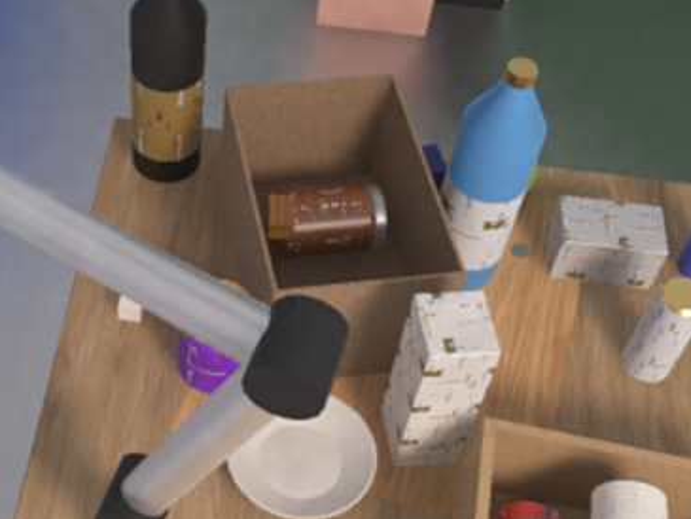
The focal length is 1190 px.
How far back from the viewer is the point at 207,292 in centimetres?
84.5

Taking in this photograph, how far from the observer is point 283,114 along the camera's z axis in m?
1.414

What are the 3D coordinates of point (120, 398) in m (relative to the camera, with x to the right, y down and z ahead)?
(-0.246, 0.153, 1.281)

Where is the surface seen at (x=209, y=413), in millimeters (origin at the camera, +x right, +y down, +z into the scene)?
(-102, 116, 883)

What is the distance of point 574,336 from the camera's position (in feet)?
4.652

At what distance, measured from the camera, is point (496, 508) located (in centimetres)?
121.4

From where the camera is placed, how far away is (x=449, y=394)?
3.853 ft

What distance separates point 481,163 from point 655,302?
0.779ft

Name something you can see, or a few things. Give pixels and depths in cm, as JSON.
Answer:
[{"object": "plate", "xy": [307, 465], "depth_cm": 125.7}, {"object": "box", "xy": [606, 241], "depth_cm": 142.3}]

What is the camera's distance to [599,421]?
1347 mm

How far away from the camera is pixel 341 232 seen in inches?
54.69

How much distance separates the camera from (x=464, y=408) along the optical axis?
47.20 inches
